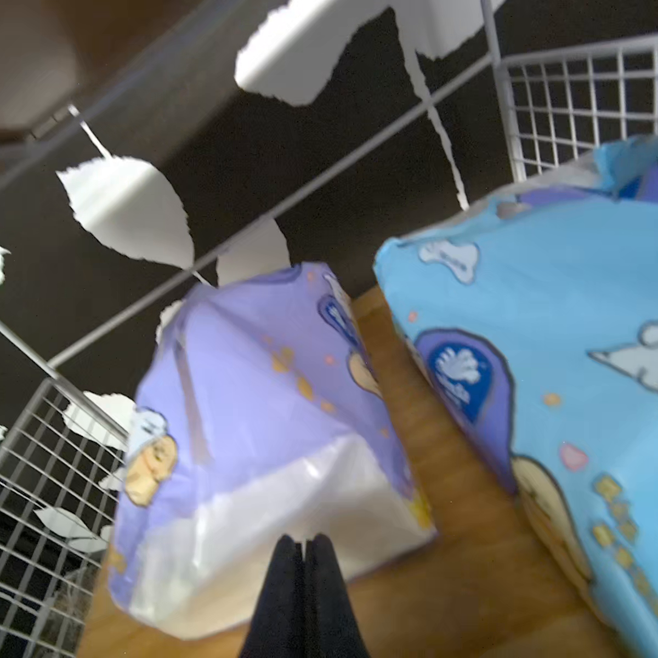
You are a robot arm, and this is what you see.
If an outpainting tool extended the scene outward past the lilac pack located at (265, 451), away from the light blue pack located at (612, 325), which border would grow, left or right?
Left
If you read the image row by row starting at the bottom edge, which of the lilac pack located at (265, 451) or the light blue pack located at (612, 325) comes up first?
The lilac pack
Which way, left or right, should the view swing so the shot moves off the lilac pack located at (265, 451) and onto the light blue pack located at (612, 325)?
Right
